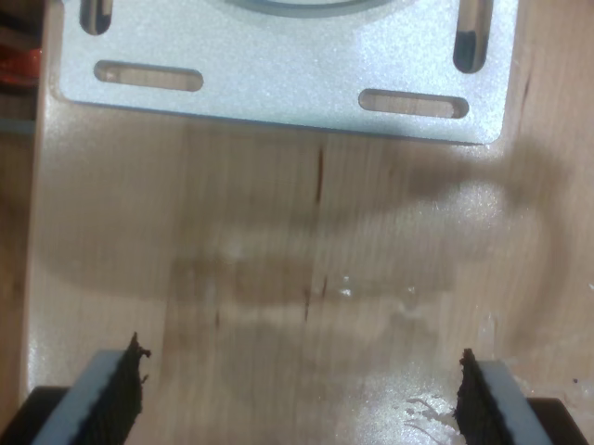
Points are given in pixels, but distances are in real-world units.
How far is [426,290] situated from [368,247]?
0.022 meters

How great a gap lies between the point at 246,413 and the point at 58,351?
0.199 ft

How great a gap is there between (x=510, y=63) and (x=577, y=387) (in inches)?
3.96

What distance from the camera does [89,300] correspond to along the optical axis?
173 millimetres

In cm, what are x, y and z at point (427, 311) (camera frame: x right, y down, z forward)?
(3.8, 2.8, 17.3)

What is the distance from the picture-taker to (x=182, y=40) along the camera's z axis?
160 millimetres

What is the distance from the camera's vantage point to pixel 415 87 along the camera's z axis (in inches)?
6.38

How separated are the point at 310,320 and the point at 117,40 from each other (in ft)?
0.324

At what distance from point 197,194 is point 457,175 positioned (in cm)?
7.7

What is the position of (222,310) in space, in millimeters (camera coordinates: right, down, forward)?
(-25, 27, 173)

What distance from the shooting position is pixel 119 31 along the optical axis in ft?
0.525

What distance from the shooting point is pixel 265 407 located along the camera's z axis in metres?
0.176

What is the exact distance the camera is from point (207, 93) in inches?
6.38

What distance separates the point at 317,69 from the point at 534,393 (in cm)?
11.8

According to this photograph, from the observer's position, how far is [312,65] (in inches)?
6.36

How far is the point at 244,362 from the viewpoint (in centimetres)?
17.4

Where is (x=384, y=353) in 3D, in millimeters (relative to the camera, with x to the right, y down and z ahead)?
(25, 41, 174)

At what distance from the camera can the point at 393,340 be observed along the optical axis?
174 mm
